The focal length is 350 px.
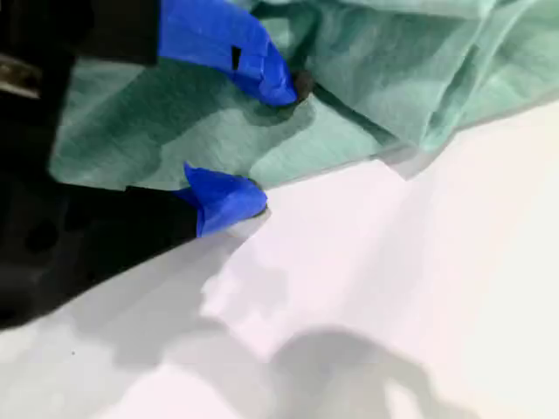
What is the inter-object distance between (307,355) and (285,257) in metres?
0.040

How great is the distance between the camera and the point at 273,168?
0.480 feet

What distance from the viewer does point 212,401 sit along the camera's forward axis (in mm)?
136

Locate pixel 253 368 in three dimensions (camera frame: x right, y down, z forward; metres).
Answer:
(-0.011, 0.062, 0.137)

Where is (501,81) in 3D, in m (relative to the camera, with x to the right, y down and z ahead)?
(0.089, -0.054, 0.138)

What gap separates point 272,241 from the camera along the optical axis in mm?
147

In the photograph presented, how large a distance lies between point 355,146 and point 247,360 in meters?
0.098

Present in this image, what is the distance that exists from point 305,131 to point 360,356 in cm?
9.2

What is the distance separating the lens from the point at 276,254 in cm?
14.6

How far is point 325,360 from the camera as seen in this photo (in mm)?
131

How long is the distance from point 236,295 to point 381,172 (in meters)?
0.081

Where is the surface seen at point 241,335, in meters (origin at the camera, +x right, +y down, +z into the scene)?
(-0.017, 0.050, 0.141)

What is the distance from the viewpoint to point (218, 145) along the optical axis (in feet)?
0.486

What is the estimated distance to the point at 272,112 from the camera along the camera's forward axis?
0.147 metres

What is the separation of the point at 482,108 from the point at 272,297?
0.379ft

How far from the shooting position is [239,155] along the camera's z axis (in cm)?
14.8

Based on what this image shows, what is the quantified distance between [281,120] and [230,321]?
0.289 ft

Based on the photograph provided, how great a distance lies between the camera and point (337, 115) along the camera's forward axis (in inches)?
5.70
